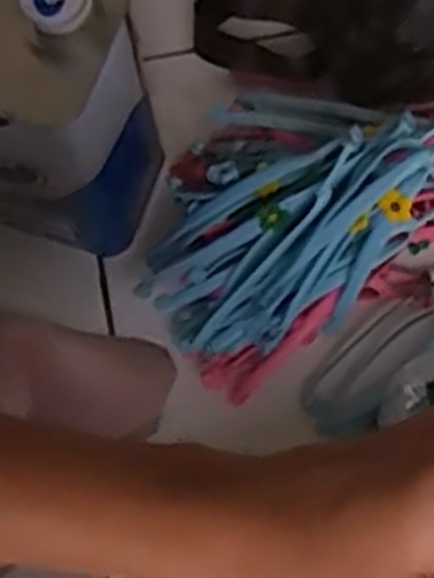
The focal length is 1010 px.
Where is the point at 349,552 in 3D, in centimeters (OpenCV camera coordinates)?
(3.4, 6.7, 26.6)

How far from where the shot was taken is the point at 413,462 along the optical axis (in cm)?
26.4

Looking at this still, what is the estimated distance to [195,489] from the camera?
0.291 metres

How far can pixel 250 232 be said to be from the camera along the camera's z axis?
27.80 inches

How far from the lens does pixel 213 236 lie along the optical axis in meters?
0.720

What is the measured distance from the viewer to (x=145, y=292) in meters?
0.746

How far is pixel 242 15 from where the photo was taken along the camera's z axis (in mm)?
824

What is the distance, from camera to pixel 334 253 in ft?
2.257

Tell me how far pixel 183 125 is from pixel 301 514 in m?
0.574

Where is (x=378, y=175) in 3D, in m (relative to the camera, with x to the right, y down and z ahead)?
(0.106, -0.074, 0.649)

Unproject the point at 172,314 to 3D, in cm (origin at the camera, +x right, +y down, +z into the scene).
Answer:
(-3.1, 1.7, 74.1)

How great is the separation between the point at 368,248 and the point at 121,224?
197 millimetres

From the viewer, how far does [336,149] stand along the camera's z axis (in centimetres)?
66.8

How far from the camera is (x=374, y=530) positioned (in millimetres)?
263
